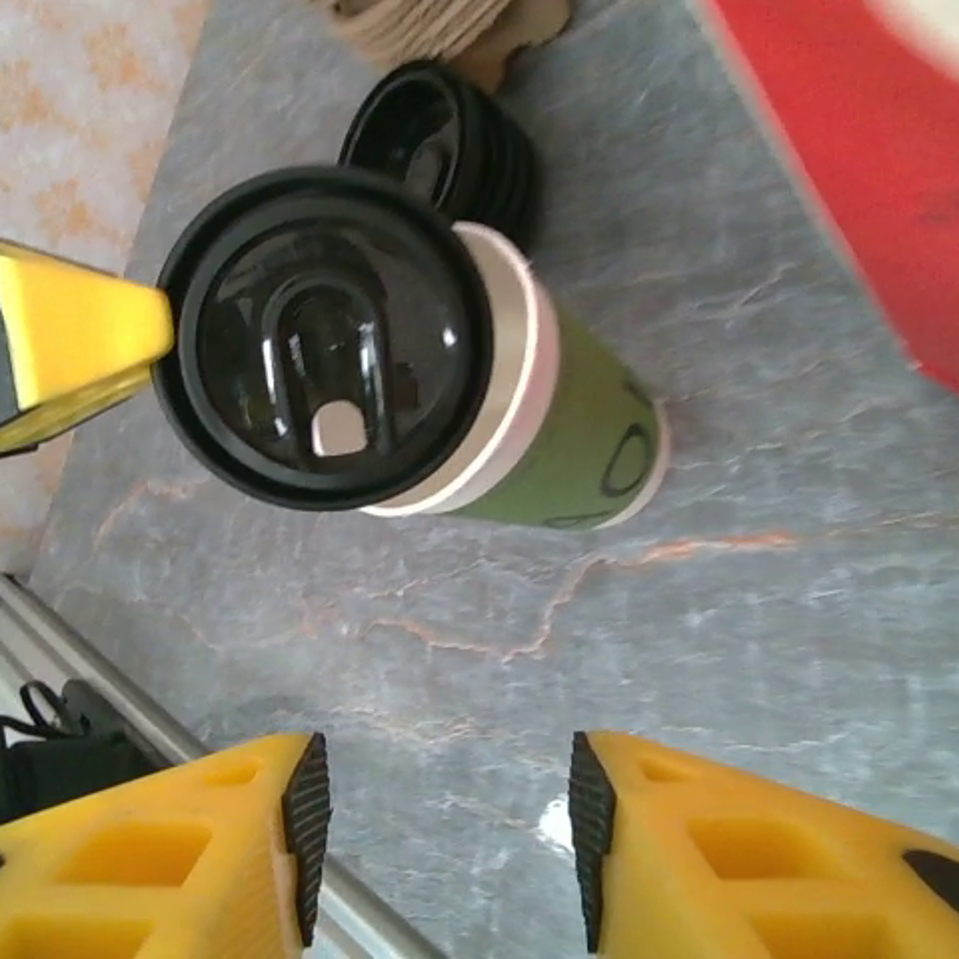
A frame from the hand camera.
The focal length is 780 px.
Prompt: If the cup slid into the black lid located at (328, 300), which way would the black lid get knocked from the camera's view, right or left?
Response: left

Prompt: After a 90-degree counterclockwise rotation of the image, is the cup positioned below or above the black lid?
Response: above

